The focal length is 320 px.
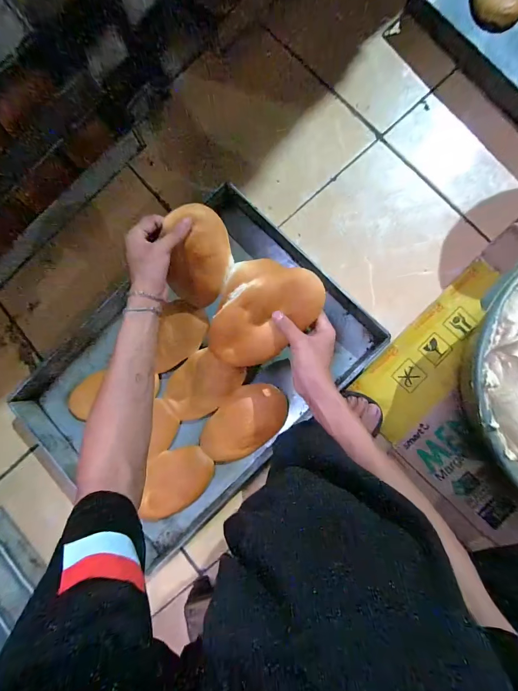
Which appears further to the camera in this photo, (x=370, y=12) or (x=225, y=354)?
(x=370, y=12)

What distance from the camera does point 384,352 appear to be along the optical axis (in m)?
0.572

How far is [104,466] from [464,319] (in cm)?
60.5

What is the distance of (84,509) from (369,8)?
3.139 ft

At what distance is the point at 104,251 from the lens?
2.235 feet

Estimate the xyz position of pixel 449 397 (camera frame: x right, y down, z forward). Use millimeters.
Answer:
(332, 90, 551)

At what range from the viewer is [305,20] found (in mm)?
631

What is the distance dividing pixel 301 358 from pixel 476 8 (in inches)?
30.86

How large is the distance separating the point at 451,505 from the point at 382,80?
2.625 feet

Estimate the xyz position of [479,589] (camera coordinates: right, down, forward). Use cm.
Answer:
(20.6, 22.9, 29.6)

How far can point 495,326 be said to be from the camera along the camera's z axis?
1.315 feet

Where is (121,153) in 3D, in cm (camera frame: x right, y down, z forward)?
(-27.7, -38.9, 64.0)

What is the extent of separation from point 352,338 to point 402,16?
0.643 m

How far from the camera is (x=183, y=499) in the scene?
1.978ft

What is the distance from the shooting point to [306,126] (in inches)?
25.26

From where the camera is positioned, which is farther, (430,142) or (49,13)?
(430,142)

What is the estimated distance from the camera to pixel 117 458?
358mm

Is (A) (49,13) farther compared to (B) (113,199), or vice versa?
(B) (113,199)

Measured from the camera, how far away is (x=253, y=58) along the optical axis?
2.172 ft

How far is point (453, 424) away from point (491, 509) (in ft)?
0.493

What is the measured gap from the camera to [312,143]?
638 mm
